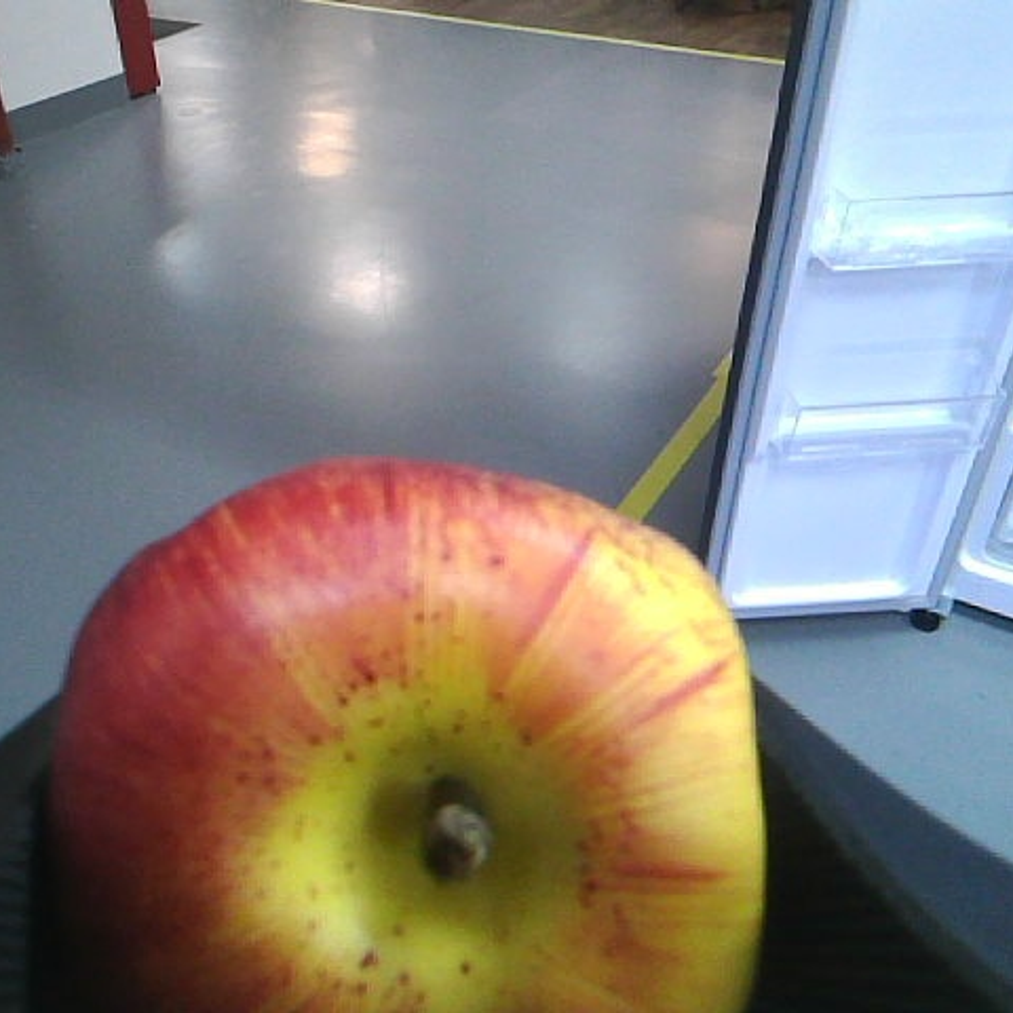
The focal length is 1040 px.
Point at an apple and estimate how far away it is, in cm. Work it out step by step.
Position in the image: (404, 727)
Edge pixels: (55, 735), (754, 735)
Apparent span = 754 − 55 = 699 px
Real span ≈ 6.0 cm
Depth = focal length × real span / apparent span = 1040 × 6.0 / 699 = 8.9 cm
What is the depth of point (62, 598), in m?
1.81
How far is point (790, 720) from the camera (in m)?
0.10
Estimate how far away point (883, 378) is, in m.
1.39
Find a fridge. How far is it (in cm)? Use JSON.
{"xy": [910, 448], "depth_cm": 144.0}
